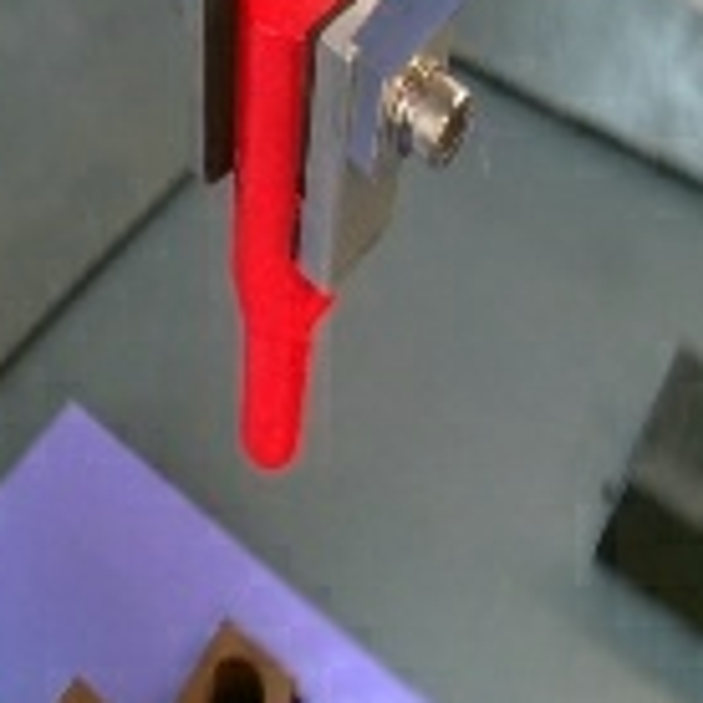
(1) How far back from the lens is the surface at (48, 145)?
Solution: About 0.409 m
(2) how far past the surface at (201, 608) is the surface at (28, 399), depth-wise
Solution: About 0.102 m
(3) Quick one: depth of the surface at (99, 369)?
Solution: About 0.397 m
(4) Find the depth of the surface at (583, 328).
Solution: About 0.453 m
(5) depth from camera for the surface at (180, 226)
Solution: About 0.459 m
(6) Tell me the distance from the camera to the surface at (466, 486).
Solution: About 0.389 m
